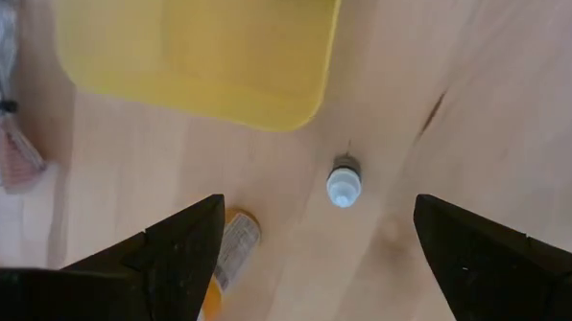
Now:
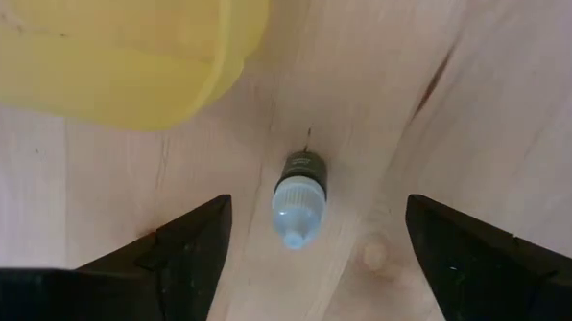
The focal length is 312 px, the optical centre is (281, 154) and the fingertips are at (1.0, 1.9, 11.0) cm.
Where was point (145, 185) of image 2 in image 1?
[234, 171]
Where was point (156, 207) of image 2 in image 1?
[240, 187]
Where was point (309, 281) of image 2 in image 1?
[344, 248]
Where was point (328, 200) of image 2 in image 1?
[360, 189]
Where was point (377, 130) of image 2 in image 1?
[395, 143]
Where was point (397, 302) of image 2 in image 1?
[406, 269]
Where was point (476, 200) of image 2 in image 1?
[464, 192]
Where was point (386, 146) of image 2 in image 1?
[401, 153]
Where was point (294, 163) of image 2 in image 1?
[339, 162]
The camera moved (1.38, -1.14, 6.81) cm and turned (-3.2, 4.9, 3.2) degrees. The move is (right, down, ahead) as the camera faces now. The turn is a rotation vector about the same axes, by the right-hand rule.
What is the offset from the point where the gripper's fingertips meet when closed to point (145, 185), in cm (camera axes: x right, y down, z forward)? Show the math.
In image 1: (234, 171)
Lens distortion: small
With the camera's turn undone = (234, 171) rotated by (3.2, -4.9, -3.2) degrees = (207, 157)
Parallax in x = 207 - 145 = 62 px
Pixels from centre = 207 - 281 = -74 px
Depth = (focal length * move right - pixels from centre * move ahead) / parallax = (312 * 1.38 - (-74) * 6.81) / 62 = (430.56 - (-503.94)) / 62 = 934.5 / 62 = 15.1 cm
Right of the camera = (x - centre x) * depth / focal length = (145 - 281) * 15.1 / 312 = -6.6 cm
Down from the camera = (y - centre y) * depth / focal length = (185 - 154) * 15.1 / 312 = 1.5 cm
From the fingertips = (right, down, depth) - fingertips = (-6.6, 1.5, 15.1) - (1.0, 1.9, 11.0) = (-7.6, -0.4, 4.1) cm
Between the fingers? no
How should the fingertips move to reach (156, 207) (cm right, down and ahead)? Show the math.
In image 1: (240, 187)
Lens distortion: small
With the camera's turn undone = (240, 187) rotated by (3.2, -4.9, -3.2) degrees = (214, 173)
Parallax in x = 214 - 156 = 58 px
Pixels from centre = 214 - 281 = -67 px
Depth = (focal length * move right - pixels from centre * move ahead) / parallax = (312 * 1.38 - (-67) * 6.81) / 58 = (430.56 - (-456.27)) / 58 = 886.83 / 58 = 15.3 cm
Right of the camera = (x - centre x) * depth / focal length = (156 - 281) * 15.3 / 312 = -6.1 cm
Down from the camera = (y - centre y) * depth / focal length = (207 - 154) * 15.3 / 312 = 2.6 cm
From the fingertips = (right, down, depth) - fingertips = (-6.1, 2.6, 15.3) - (1.0, 1.9, 11.0) = (-7.1, 0.7, 4.3) cm
Between the fingers? no
